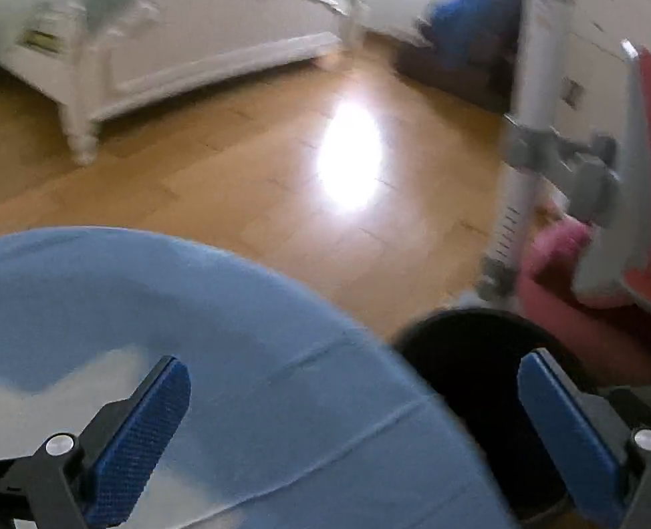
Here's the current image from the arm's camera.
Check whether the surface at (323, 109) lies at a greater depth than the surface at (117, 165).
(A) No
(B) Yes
(B) Yes
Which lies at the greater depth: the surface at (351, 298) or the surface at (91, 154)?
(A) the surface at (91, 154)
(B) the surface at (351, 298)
(A) the surface at (91, 154)
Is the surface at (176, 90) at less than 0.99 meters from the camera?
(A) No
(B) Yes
(A) No
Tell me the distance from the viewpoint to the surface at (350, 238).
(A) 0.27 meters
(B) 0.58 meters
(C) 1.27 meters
(C) 1.27 meters
